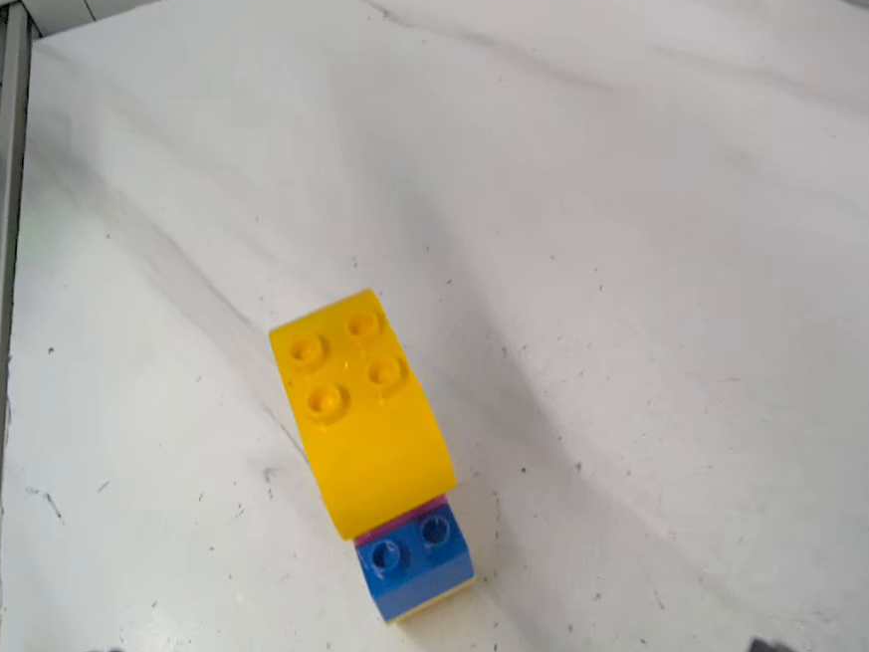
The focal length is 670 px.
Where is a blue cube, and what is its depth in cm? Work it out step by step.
Pixel: (417, 561)
Opposite edges: (367, 584), (463, 536)
Apparent size = √((463 - 367)² + (584 - 536)²) = 107 px
Physical size ≈ 3.1 cm
Distance from the camera = focal length · physical size / apparent size = 670 · 3.1 / 107 = 19.4 cm
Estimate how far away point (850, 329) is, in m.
0.273
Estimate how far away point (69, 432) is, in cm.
29.4
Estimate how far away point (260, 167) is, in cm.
39.2
